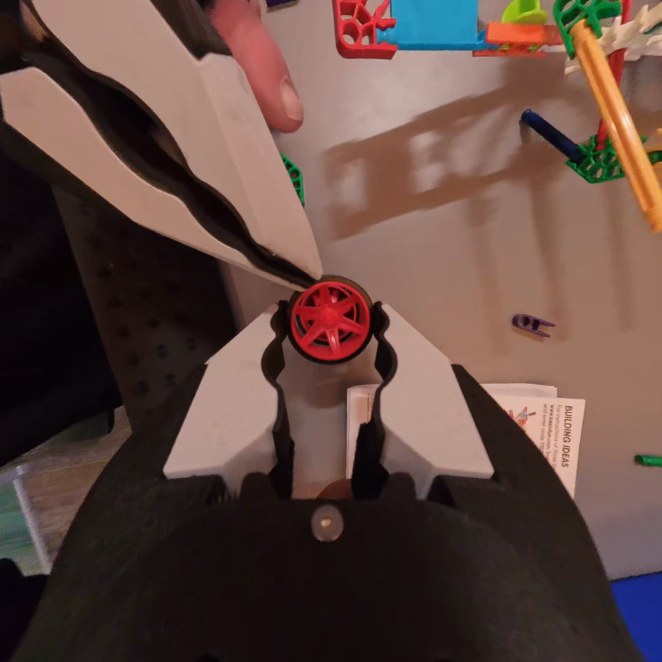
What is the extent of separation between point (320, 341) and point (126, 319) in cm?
14.8

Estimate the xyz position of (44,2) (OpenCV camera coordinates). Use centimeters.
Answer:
(-6.4, -7.3, 6.2)

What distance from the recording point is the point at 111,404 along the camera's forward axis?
0.35 m

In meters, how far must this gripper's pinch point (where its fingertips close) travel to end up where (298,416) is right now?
0.10

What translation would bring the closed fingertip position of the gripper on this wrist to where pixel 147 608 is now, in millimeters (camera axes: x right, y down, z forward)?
(-27, 55, -112)

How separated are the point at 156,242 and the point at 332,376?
0.15 metres

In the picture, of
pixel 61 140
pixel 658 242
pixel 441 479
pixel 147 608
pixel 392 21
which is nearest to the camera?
pixel 147 608

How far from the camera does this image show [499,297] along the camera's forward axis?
18.9cm

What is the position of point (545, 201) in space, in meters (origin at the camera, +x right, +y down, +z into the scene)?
(0.139, -0.084, 0.181)

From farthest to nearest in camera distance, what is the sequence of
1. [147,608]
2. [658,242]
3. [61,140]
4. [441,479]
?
[658,242]
[61,140]
[441,479]
[147,608]

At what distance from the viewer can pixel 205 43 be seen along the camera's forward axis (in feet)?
0.21

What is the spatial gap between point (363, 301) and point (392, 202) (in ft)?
0.33

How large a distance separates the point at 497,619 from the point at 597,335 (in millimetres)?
215

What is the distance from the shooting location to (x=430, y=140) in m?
0.18

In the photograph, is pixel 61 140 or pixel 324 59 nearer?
pixel 61 140

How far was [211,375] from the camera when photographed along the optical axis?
8.6cm

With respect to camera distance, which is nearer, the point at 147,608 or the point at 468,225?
the point at 147,608

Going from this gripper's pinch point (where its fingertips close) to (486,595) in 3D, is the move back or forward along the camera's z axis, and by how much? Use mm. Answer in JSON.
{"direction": "back", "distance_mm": 111}

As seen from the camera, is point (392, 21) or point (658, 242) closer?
point (392, 21)

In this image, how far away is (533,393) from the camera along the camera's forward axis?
18.8 centimetres

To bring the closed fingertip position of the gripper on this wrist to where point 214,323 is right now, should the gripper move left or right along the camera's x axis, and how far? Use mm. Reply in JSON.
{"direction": "left", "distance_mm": 81}

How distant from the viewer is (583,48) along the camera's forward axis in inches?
4.20

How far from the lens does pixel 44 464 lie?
123.0cm

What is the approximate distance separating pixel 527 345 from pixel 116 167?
0.767 ft

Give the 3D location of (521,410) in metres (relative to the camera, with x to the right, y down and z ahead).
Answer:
(0.122, 0.051, 0.178)

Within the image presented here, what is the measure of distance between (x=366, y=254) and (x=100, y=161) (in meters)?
0.15

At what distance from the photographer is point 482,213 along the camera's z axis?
0.608 feet
